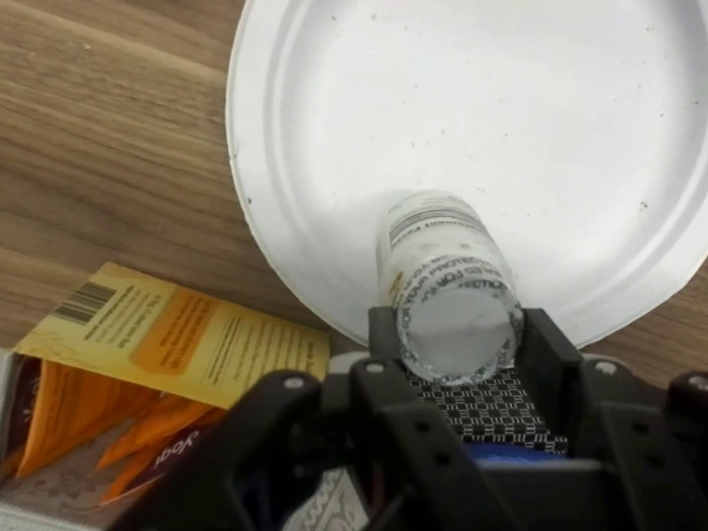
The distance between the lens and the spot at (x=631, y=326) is 27.1 cm.
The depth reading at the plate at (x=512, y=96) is 23.0 cm.
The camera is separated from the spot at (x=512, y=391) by 24.0 cm.
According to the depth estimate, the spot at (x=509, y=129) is 23.5 cm from the camera.
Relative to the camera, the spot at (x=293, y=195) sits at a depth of 23.3 cm.
